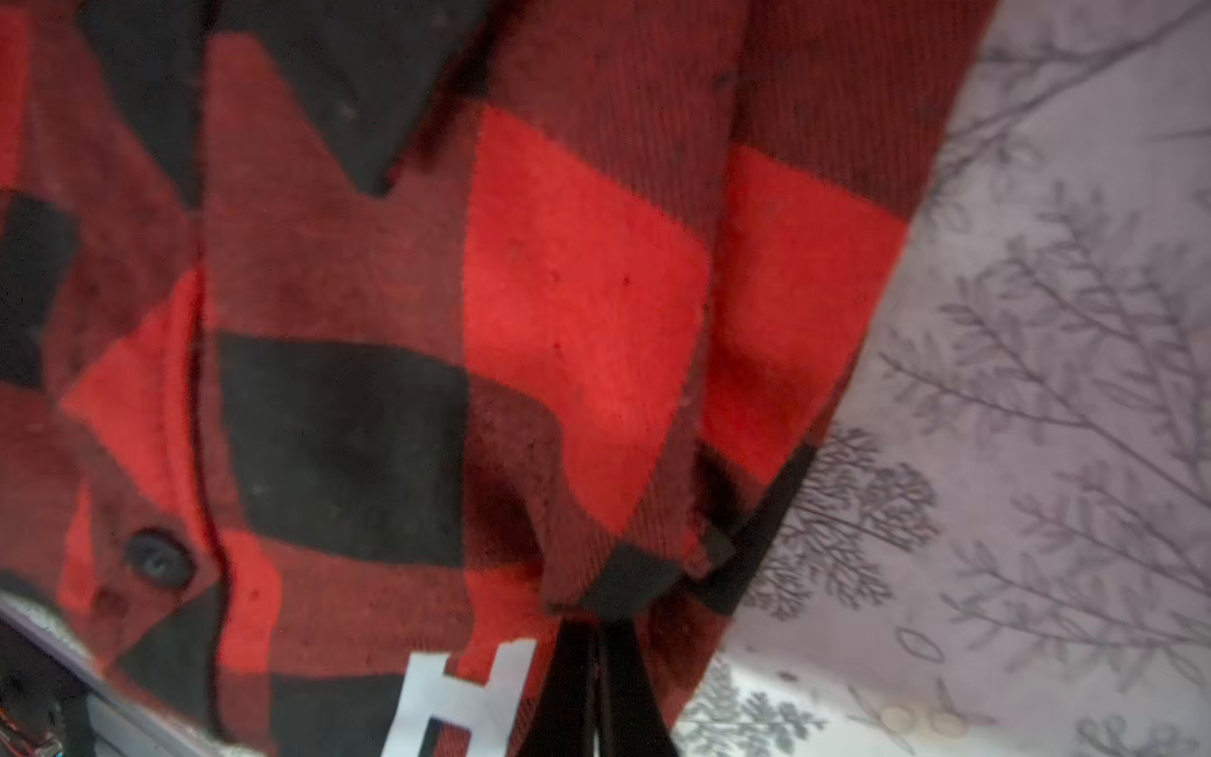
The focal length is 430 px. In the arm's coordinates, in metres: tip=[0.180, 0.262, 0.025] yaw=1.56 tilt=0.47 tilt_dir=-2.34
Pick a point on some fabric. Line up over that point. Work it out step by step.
Fabric: pixel (401, 356)
Spot straight below the gripper: (615, 573)
Error right in the picture ~ -0.027 m
Error up in the picture ~ 0.056 m
Picture right, in the arm's axes = (cos(yaw), sin(yaw)) = (cos(1.56), sin(1.56)) = (0.011, 1.000)
Picture up, in the arm's axes = (-sin(yaw), cos(yaw)) = (-1.000, 0.011)
Move = error right * picture right + error up * picture up = -0.027 * (0.011, 1.000) + 0.056 * (-1.000, 0.011) = (-0.056, -0.026) m
New position = tip + move = (0.180, 0.262) + (-0.056, -0.026) = (0.124, 0.236) m
Distance to move = sqrt((-0.056)**2 + (-0.026)**2) = 0.062 m
Lined up before moving (within 0.02 m)? 0.062 >= 0.02, so no
